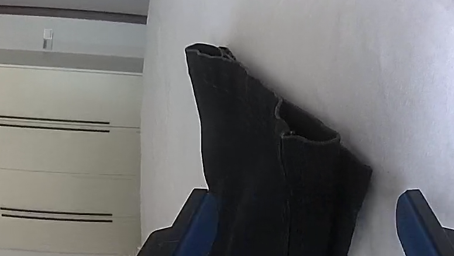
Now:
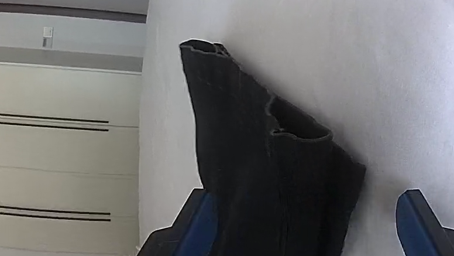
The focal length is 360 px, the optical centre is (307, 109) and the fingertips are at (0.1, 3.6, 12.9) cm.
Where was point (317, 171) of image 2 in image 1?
[324, 172]
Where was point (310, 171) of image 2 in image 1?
[318, 173]
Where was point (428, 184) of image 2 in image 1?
[429, 184]
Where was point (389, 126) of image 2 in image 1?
[388, 127]
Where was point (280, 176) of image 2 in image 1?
[286, 179]
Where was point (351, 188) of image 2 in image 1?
[358, 189]
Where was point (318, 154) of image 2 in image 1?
[325, 156]
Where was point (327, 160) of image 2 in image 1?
[334, 162]
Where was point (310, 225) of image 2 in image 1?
[316, 226]
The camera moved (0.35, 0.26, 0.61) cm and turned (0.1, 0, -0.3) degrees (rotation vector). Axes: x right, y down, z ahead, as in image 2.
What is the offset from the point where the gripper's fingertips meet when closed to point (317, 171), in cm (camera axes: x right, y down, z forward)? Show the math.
In image 1: (324, 172)
Lens distortion: small
Without the rotation = (324, 172) rotated by (-0.1, 0, 0.3) degrees = (324, 173)
Parallax in x = 324 - 317 = 7 px, too small to triangulate
Depth by eye ~ 21.1 cm
Right of the camera = (x - centre x) * depth / focal length = (317 - 307) * 21.1 / 360 = 0.6 cm
Down from the camera = (y - centre y) * depth / focal length = (171 - 109) * 21.1 / 360 = 3.6 cm
Offset = (right, down, depth) - fingertips = (0.6, 3.6, 21.1) - (0.1, 3.6, 12.9) = (0.5, 0.0, 8.2) cm
Would closing now pinch that exact spot? no
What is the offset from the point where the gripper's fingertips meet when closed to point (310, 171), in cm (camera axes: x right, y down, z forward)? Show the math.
In image 1: (318, 173)
Lens distortion: small
Without the rotation = (318, 173) rotated by (-0.1, 0, 0.3) degrees = (318, 174)
Parallax in x = 318 - 310 = 8 px, too small to triangulate
Depth by eye ~ 21.0 cm
Right of the camera = (x - centre x) * depth / focal length = (310 - 307) * 21.0 / 360 = 0.2 cm
Down from the camera = (y - centre y) * depth / focal length = (171 - 109) * 21.0 / 360 = 3.6 cm
Offset = (right, down, depth) - fingertips = (0.2, 3.6, 21.0) - (0.1, 3.6, 12.9) = (0.1, 0.0, 8.1) cm
Would closing now pinch that exact spot? no
